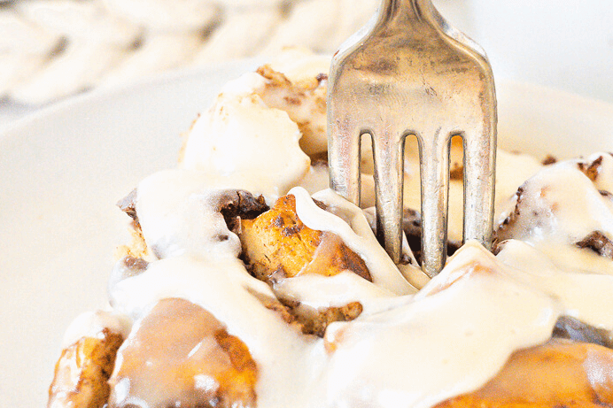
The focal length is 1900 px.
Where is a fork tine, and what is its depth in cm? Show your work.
Pixel: (435, 199)
Endpoints: (432, 275), (436, 132)
Span in the image = √((436 - 432)² + (275 - 132)²) = 143 px
True span ≈ 2.1 cm
Distance from the camera = focal length · true span / span in the image = 1900 · 2.1 / 143 = 27.9 cm
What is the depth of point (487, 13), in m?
0.367
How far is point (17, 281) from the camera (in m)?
0.304
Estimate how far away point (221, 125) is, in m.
0.293
